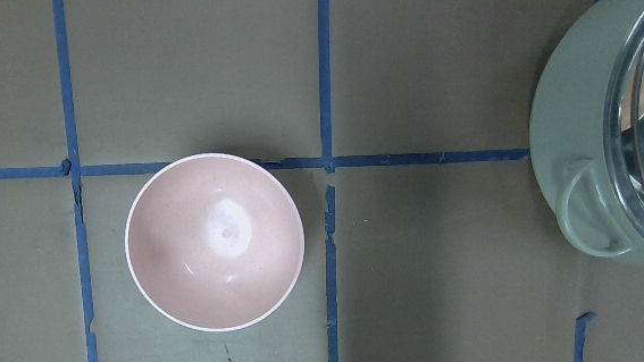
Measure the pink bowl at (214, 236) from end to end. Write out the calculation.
Actual size ≈ 14.9 cm
Endpoints: (125, 242), (303, 242)
Apparent size = 303 − 125 = 178 px
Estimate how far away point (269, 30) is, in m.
0.471
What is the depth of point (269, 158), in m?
0.489
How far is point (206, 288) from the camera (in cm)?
49.2
